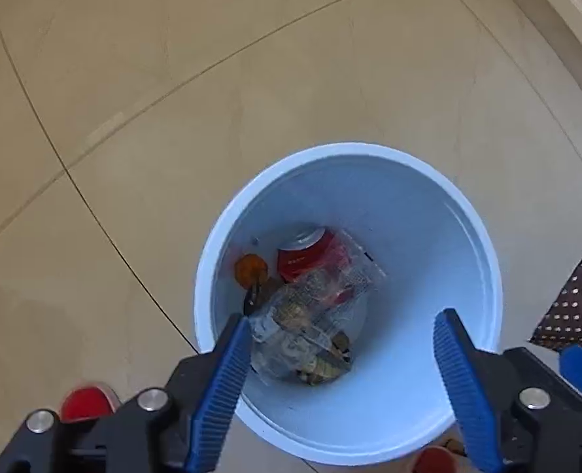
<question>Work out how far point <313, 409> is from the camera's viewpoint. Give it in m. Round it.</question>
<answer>0.37 m</answer>
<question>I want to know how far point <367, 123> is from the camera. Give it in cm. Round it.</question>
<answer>59 cm</answer>
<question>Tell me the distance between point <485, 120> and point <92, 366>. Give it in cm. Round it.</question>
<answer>74 cm</answer>
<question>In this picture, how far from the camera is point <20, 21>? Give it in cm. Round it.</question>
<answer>50 cm</answer>
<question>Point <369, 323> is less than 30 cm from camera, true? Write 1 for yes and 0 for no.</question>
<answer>0</answer>
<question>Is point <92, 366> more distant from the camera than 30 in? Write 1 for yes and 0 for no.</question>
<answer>0</answer>
